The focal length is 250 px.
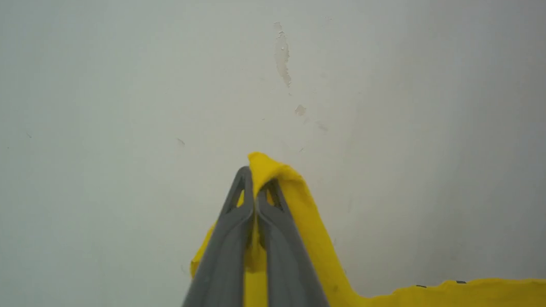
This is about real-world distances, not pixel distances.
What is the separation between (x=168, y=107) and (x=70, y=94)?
0.127 meters

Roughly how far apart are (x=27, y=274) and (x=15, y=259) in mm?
30

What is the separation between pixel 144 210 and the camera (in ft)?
1.196

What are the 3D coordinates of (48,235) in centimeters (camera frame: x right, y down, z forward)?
(-33.3, 12.3, 36.0)

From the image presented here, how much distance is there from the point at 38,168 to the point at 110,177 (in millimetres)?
101

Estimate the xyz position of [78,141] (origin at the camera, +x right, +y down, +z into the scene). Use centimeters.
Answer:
(-26.5, -1.6, 33.0)

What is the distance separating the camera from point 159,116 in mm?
341

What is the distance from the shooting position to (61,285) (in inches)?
14.65

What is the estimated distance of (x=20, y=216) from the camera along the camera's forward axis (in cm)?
35.2

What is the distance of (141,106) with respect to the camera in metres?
0.334

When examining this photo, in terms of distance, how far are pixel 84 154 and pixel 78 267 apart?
0.175m

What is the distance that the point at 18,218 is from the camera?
1.159 ft

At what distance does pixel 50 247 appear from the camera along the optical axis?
14.27 inches

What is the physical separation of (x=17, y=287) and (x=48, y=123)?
0.274 metres

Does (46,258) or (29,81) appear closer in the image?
(29,81)

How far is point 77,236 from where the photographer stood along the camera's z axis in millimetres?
361

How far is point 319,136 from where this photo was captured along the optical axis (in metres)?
0.384

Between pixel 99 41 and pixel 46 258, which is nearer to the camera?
pixel 99 41

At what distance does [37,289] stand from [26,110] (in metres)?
0.276

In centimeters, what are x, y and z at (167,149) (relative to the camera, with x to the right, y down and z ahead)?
(-14.9, -0.5, 35.2)
